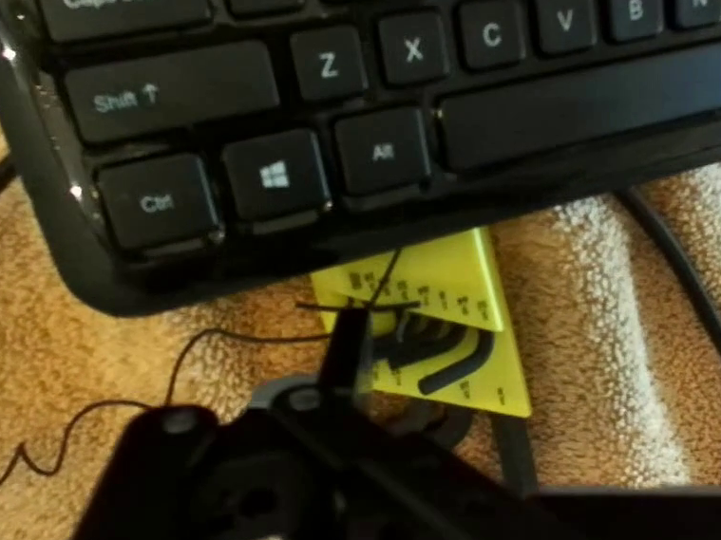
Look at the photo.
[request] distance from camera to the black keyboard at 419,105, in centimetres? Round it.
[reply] 16 centimetres
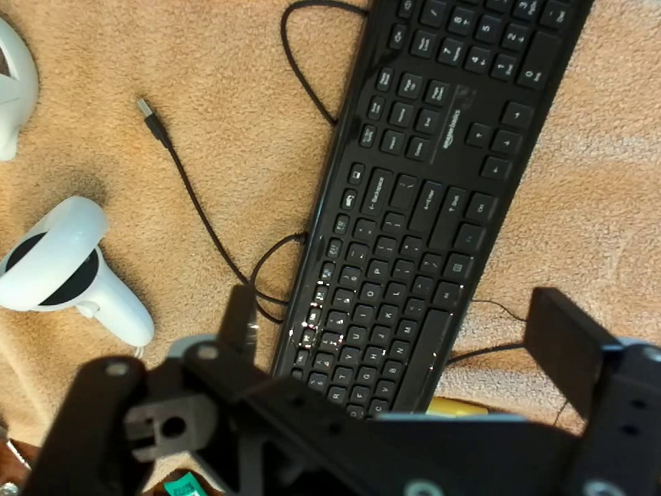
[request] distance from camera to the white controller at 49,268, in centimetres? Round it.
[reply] 31 centimetres
